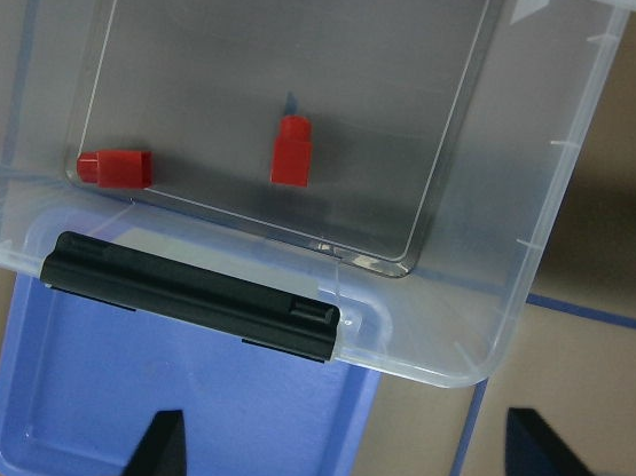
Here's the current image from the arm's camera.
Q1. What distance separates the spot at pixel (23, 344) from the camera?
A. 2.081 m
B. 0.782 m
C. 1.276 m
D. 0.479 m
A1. D

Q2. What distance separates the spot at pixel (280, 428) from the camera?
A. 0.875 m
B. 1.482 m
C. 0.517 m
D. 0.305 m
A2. C

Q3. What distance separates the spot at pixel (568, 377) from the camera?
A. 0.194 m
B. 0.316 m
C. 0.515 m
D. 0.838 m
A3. C

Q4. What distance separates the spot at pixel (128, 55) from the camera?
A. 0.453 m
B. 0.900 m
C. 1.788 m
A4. A

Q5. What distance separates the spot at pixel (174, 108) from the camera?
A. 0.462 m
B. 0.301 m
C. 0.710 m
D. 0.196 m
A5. A

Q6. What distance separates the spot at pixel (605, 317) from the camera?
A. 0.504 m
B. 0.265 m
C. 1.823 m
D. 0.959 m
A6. A

